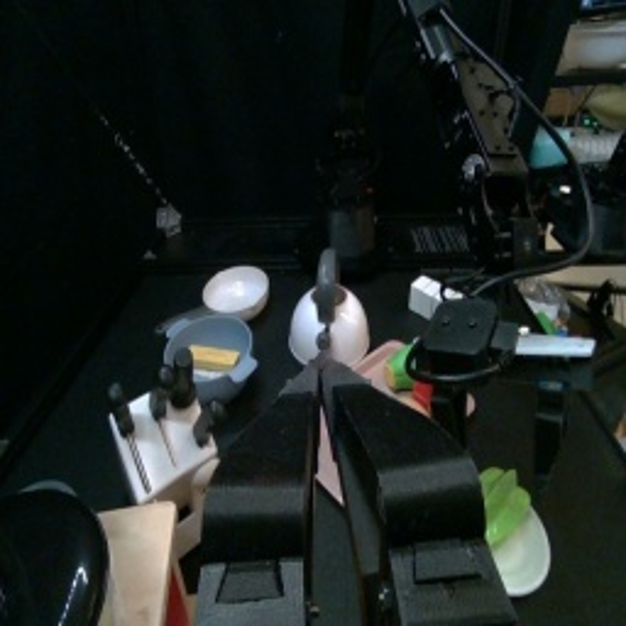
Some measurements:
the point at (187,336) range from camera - 0.585 m
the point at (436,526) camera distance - 0.071 m
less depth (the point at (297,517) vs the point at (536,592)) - the point at (297,517)
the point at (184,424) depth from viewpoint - 0.295 m
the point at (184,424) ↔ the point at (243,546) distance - 0.244 m
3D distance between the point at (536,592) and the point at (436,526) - 0.345 m
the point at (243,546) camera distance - 0.070 m
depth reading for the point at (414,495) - 0.071 m
